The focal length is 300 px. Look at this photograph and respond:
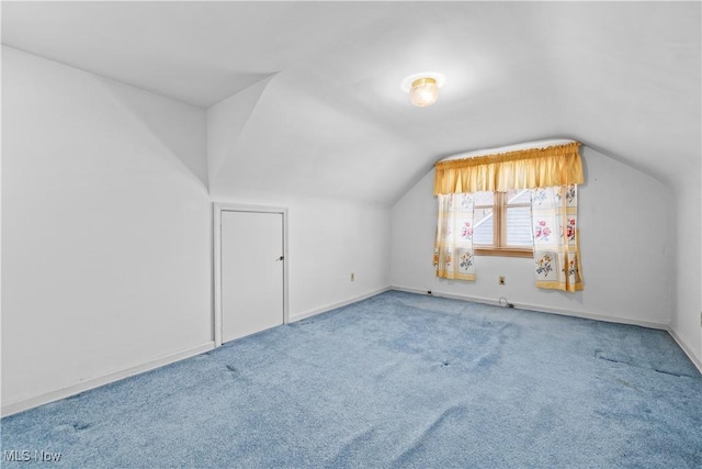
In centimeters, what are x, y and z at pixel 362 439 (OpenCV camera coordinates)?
(6, 114, 170)

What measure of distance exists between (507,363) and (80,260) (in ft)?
11.3

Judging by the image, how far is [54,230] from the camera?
6.83 ft

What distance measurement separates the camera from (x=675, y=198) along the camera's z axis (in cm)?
330

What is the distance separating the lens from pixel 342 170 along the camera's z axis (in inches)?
154

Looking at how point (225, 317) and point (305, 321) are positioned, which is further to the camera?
point (305, 321)

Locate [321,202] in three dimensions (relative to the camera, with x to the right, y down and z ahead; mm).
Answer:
(-403, -441, 4230)

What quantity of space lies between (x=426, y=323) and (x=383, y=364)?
127 cm

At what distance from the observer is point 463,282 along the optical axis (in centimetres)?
481

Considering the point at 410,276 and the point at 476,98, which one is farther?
the point at 410,276

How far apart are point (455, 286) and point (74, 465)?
455 cm

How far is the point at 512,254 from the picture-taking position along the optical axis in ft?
14.4

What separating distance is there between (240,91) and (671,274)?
487 cm

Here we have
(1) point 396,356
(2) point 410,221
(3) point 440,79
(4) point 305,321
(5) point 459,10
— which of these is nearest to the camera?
(5) point 459,10

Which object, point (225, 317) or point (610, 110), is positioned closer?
point (610, 110)

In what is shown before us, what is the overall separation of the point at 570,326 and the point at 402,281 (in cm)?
255

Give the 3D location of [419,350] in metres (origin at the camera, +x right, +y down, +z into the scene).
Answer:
(0.66, 1.11, 2.92)

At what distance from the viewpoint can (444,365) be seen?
8.57ft

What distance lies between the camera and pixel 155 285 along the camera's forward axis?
2.59m

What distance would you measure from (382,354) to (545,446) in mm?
1418

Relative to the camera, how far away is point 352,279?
15.7 ft

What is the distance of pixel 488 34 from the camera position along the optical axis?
177 centimetres

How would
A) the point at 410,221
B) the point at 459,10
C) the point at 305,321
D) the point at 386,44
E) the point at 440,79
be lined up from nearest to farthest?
1. the point at 459,10
2. the point at 386,44
3. the point at 440,79
4. the point at 305,321
5. the point at 410,221
